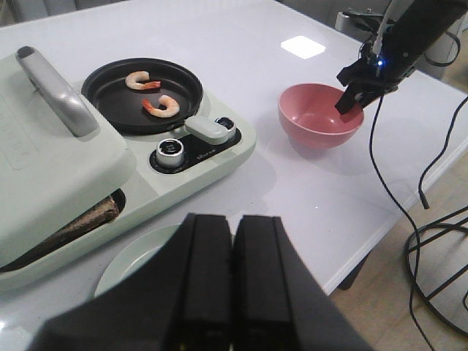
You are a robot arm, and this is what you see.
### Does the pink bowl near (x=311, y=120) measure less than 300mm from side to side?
yep

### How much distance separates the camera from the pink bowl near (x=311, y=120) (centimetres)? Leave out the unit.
61.2

